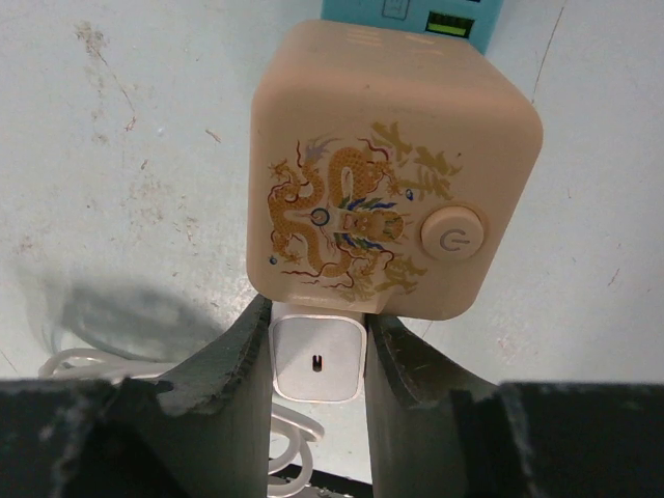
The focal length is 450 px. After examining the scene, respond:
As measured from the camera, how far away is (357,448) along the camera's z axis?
1.024ft

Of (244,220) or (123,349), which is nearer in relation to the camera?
(244,220)

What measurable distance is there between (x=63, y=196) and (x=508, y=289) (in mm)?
219

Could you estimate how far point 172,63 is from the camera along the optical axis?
16.9 cm

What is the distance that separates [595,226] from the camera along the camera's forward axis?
19.0 cm

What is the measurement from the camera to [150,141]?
0.189 metres

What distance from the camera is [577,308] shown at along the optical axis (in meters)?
0.217

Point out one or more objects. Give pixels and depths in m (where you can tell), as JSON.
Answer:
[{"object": "teal plastic power strip", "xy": [412, 15]}, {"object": "round power button", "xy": [452, 233], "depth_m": 0.091}]

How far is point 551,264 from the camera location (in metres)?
0.204

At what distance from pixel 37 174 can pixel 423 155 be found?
198 mm

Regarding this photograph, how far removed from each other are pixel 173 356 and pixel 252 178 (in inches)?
8.55

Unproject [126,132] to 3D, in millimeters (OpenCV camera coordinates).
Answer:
(-88, -50, 188)

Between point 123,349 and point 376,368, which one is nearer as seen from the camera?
point 376,368

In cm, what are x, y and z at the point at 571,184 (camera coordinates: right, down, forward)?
(9.6, -2.6, 18.0)

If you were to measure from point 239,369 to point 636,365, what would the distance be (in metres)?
0.233

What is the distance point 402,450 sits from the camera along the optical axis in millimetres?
77

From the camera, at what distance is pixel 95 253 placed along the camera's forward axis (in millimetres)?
231

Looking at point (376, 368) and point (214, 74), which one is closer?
point (376, 368)
